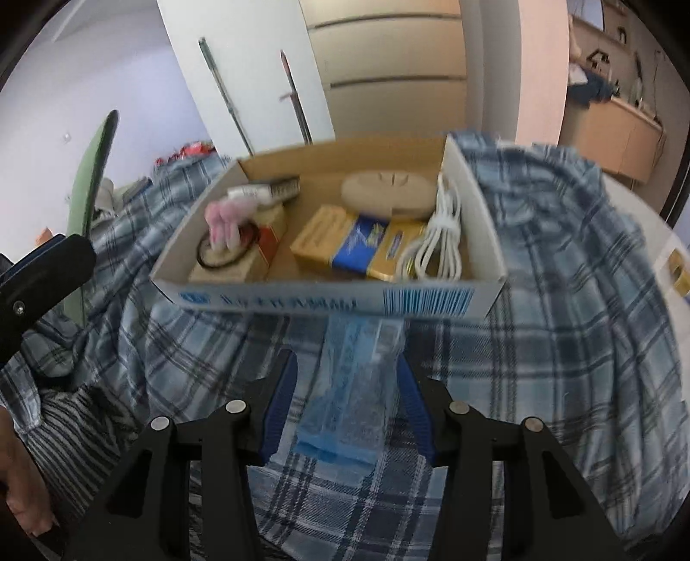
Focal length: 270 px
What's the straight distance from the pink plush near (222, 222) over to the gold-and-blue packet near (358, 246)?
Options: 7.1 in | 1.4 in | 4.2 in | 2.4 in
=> 4.2 in
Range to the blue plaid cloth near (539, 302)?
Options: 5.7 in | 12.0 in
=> 5.7 in
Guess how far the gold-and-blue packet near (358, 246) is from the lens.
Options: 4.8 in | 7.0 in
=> 7.0 in
